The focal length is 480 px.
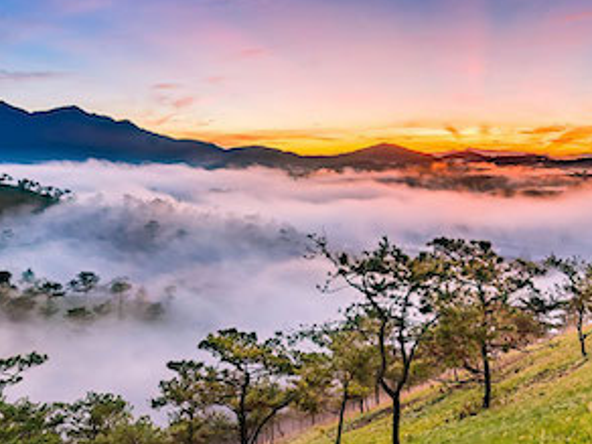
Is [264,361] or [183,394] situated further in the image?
[183,394]

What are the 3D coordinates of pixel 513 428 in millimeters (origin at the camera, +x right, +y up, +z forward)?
(8578, -8153, 20352)

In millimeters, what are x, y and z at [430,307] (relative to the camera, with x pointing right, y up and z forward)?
(9874, -6229, 36862)

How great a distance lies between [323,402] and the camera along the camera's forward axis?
81.3 metres

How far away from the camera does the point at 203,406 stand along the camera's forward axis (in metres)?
70.0

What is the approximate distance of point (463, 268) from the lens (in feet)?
133

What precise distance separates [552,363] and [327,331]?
30.2 meters

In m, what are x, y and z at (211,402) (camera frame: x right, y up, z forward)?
(-11.97, -24.64, 67.77)

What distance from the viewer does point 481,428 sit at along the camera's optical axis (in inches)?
1026

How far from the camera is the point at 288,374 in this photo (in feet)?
186

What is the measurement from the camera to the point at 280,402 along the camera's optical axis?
6067 cm

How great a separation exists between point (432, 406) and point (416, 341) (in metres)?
28.0

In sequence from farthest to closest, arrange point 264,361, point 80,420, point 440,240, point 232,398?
point 80,420
point 232,398
point 264,361
point 440,240

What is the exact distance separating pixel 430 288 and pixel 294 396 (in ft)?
89.4

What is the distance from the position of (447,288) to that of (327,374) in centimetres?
2402

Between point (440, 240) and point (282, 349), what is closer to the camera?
point (440, 240)

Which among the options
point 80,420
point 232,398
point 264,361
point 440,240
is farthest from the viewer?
point 80,420

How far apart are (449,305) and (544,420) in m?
19.1

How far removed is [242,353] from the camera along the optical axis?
54951mm

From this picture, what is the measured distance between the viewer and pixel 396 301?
118 ft

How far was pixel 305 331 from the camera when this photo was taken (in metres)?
53.3

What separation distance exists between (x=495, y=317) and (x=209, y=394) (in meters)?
40.5
